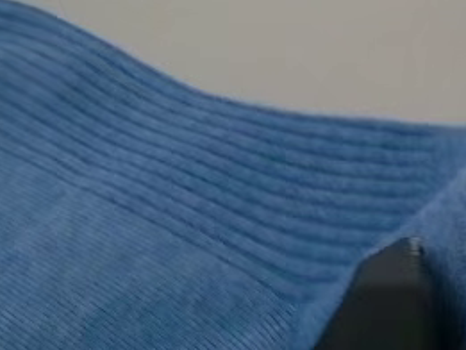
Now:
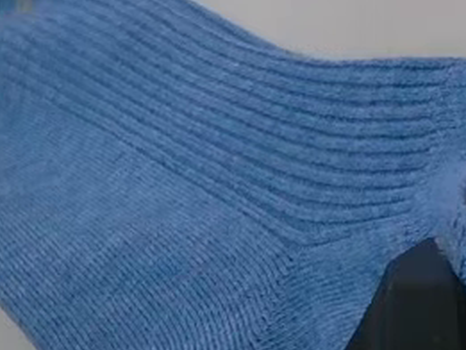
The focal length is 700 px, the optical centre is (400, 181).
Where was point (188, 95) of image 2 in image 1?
moved
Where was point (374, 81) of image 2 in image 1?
moved
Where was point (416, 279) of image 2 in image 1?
on the gripper
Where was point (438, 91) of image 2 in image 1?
moved
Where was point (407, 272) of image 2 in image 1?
on the gripper
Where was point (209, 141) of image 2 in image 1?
moved
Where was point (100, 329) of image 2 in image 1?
moved
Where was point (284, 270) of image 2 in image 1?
moved
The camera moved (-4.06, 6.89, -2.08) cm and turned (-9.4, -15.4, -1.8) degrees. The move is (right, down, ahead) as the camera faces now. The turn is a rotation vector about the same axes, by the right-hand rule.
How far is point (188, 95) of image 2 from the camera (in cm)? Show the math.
Same point in image 1: it moved, so can't triangulate
Estimated depth ~ 14.8 cm
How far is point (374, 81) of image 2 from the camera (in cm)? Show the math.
Same point in image 1: it moved, so can't triangulate
Estimated depth ~ 12.6 cm
